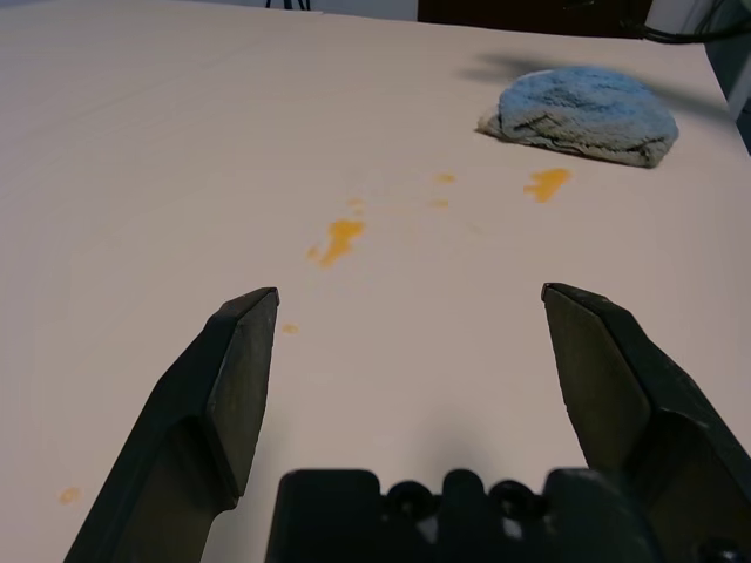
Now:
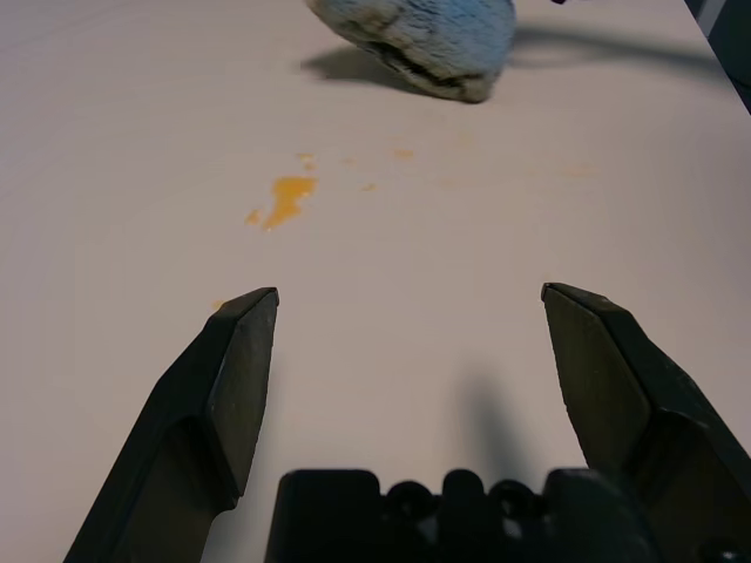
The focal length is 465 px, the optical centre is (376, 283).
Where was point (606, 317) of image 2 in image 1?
on the gripper
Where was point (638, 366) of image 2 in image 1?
on the gripper
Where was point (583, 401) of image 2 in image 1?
on the gripper
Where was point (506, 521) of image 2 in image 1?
on the gripper
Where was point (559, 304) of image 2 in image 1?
on the gripper
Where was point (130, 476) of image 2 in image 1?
on the gripper
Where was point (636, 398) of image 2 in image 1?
on the gripper
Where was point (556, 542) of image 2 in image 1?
on the gripper
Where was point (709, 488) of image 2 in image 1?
on the gripper
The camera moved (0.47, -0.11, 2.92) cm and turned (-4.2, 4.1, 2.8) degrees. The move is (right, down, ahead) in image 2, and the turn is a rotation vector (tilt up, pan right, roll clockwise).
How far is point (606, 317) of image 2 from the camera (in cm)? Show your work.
Same point in image 1: it moves with the camera, so can't triangulate
Estimated depth: about 9.8 cm
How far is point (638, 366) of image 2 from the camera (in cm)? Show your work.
Same point in image 1: it moves with the camera, so can't triangulate
Estimated depth: about 8.4 cm
